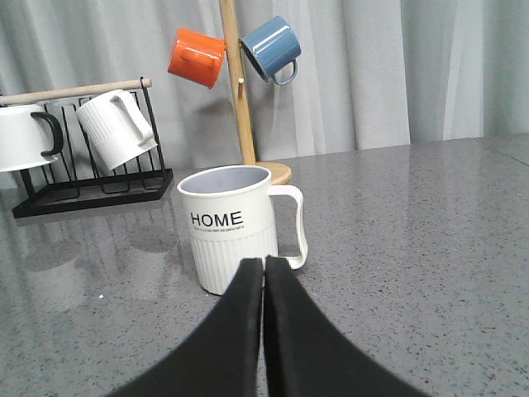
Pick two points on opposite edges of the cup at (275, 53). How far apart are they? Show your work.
True size ≈ 7.3 cm
Edge pixels: (255, 67), (297, 39)
Apparent size = √((297 - 255)² + (67 - 39)²) = 50 px
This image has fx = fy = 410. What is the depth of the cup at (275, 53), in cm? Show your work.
Distance from the camera = focal length × true size / apparent size = 410 × 7.3 / 50 = 59.9 cm
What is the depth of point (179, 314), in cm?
34.0
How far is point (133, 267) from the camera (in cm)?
42.9
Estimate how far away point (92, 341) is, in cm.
32.0
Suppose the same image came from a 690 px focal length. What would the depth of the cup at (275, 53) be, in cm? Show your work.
Distance from the camera = focal length × true size / apparent size = 690 × 7.3 / 50 = 100.7 cm
